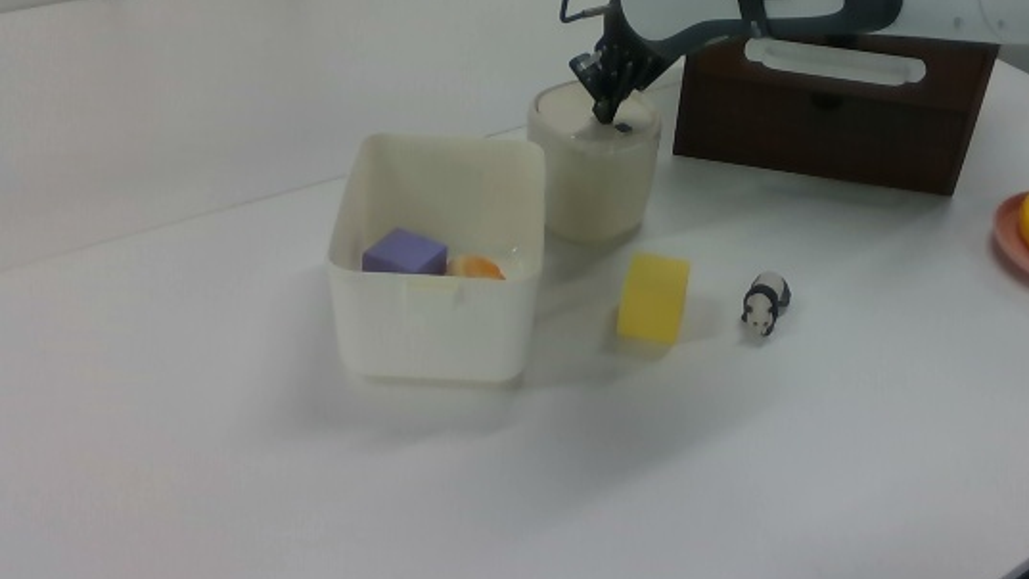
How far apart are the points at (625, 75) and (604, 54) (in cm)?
4.2
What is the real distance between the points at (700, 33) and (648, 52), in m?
0.216
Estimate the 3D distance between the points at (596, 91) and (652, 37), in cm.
24.3
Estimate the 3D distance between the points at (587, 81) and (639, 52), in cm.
6.2
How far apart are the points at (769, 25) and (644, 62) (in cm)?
31.8
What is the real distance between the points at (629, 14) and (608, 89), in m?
0.259
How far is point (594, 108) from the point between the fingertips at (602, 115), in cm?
1.8
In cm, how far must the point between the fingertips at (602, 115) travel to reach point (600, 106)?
2.9
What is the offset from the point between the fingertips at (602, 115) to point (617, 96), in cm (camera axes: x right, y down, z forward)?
1.6, -1.7, -3.9
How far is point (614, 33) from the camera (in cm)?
110.8
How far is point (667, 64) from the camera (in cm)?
119.3
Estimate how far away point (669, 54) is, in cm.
93.7
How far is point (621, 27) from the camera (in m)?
1.097
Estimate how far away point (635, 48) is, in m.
1.106
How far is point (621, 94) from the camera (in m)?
1.197
